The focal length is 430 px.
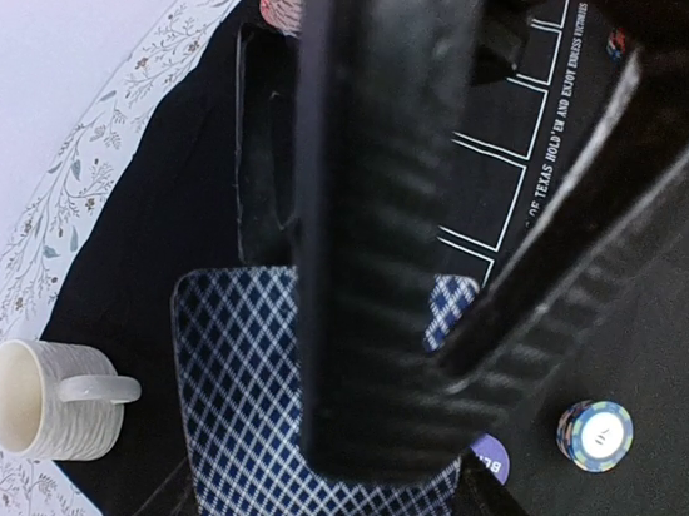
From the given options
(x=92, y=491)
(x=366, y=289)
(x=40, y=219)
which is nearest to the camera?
(x=366, y=289)

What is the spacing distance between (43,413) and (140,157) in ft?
0.841

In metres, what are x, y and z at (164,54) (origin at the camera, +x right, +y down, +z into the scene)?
(-0.209, -0.237, 0.428)

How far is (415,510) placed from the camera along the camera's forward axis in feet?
0.245

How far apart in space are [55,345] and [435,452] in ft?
1.097

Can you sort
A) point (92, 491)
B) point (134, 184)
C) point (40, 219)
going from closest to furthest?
point (92, 491), point (134, 184), point (40, 219)

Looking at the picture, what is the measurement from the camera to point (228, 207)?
33.6cm

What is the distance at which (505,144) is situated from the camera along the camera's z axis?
300mm

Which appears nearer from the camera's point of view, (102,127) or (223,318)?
(223,318)

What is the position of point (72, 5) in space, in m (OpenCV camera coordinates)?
(-0.303, -0.280, 0.350)

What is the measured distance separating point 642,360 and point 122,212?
44.3 centimetres

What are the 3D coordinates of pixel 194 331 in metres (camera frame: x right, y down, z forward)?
(-0.025, 0.012, 0.068)

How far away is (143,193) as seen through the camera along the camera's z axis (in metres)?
0.363

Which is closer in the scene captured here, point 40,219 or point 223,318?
point 223,318

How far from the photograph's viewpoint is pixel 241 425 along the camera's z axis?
0.069 meters

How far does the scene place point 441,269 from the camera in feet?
0.922

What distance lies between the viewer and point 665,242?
0.038 metres

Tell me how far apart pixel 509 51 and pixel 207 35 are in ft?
1.416

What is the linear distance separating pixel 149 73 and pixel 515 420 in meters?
0.492

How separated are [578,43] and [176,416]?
461mm

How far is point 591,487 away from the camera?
0.217m

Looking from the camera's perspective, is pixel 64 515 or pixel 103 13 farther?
pixel 103 13

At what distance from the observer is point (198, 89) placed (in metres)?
0.387
